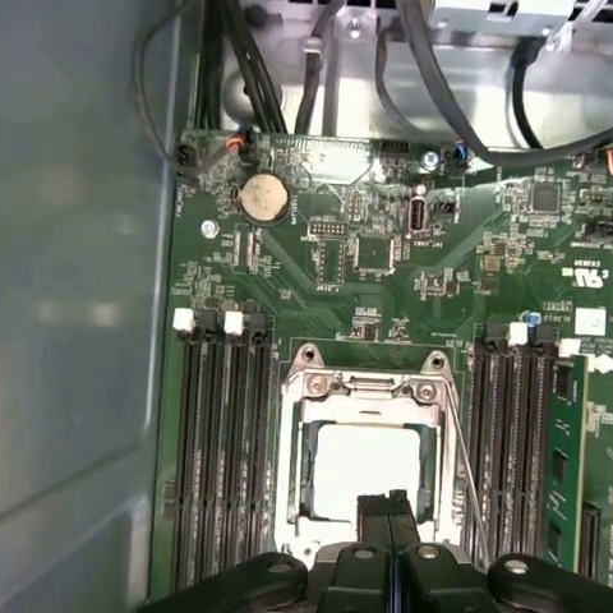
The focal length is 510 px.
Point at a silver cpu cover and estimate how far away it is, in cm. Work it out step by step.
Location: (360, 431)
Edge pixels: (279, 454), (455, 454)
Span in the image = 455 − 279 = 176 px
Physical span ≈ 7.5 cm
Distance from the camera = focal length × physical span ÷ span in the image = 510 × 7.5 ÷ 176 = 21.7 cm
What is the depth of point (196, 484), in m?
0.217
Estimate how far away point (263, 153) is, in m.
0.222
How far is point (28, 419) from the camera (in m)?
0.134
